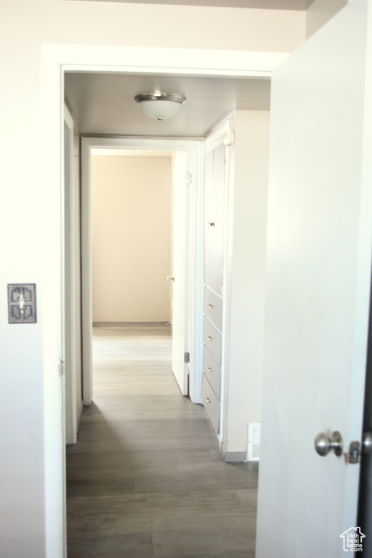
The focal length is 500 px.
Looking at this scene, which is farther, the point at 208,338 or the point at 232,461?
the point at 208,338

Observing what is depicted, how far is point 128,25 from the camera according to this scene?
1756 mm

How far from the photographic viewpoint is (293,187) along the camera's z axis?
160cm

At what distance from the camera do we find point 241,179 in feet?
10.0

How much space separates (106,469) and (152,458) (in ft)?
1.04

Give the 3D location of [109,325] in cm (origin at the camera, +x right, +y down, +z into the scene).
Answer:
(-111, 68, 721)

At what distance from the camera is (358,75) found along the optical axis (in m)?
1.19

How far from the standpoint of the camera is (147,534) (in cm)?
243

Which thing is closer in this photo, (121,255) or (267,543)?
(267,543)

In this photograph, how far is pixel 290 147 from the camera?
1.63 m

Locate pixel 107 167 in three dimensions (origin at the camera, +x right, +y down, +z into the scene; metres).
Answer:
(-1.10, -1.57, 7.03)

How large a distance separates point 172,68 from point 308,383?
1190 millimetres

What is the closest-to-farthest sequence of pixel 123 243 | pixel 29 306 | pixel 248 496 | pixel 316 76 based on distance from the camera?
pixel 316 76 → pixel 29 306 → pixel 248 496 → pixel 123 243

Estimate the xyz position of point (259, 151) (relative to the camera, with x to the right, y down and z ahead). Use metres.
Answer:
(0.45, -0.78, 3.06)

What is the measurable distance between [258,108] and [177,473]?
2.26 meters

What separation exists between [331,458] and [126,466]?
209 centimetres

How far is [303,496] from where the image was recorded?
4.86ft

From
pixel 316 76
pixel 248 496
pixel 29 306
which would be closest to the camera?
pixel 316 76

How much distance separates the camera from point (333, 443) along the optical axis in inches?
49.3

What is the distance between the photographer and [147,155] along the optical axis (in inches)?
273

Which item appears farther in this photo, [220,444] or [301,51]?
[220,444]

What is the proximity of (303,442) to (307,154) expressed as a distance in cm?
86

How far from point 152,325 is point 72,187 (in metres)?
4.21
